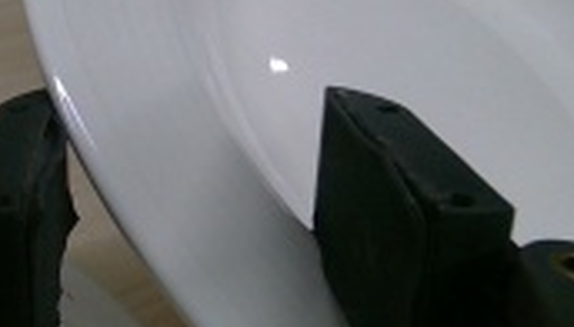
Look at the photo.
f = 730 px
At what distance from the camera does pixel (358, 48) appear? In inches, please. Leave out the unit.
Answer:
6.9
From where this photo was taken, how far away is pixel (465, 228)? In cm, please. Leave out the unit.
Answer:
7.7
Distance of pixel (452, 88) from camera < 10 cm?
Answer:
no
